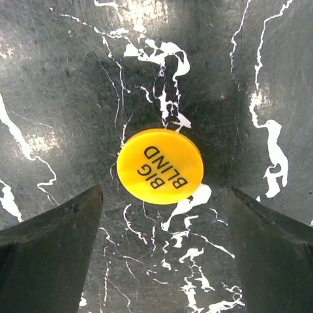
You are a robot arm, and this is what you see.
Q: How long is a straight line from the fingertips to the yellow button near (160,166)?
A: 17 mm.
